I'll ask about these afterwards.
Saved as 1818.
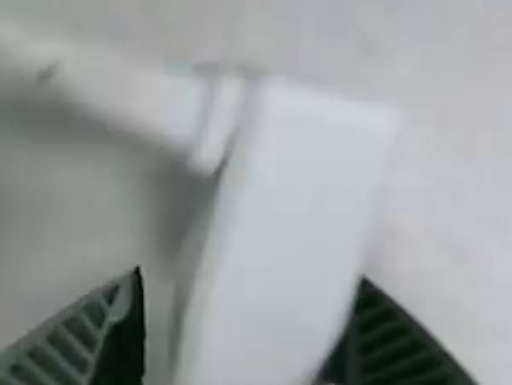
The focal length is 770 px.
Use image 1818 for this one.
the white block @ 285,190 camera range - 101 mm
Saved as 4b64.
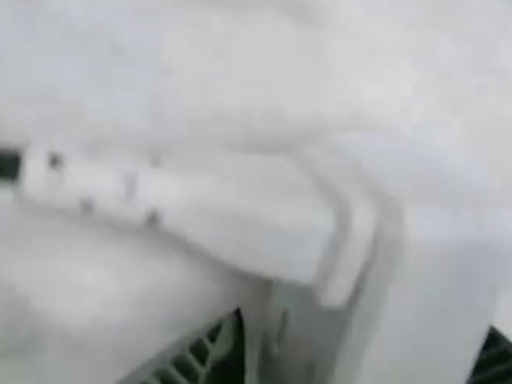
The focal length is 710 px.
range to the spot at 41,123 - 113 mm
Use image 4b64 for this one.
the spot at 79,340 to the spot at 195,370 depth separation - 20 mm
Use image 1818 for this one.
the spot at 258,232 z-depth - 102 mm
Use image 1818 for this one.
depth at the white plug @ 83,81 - 106 mm
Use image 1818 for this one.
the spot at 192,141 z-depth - 104 mm
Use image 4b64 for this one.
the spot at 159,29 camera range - 107 mm
